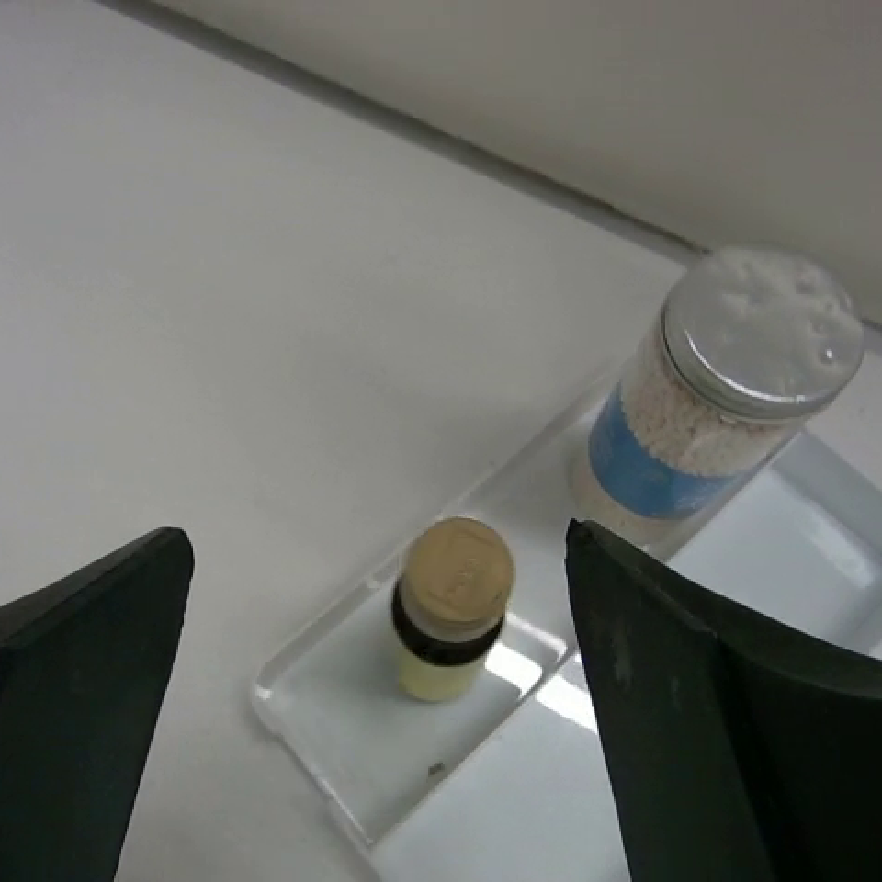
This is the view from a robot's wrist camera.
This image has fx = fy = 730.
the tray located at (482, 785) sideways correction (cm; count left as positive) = -3.8
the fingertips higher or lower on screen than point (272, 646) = higher
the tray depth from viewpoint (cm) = 29.8
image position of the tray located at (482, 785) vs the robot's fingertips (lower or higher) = lower
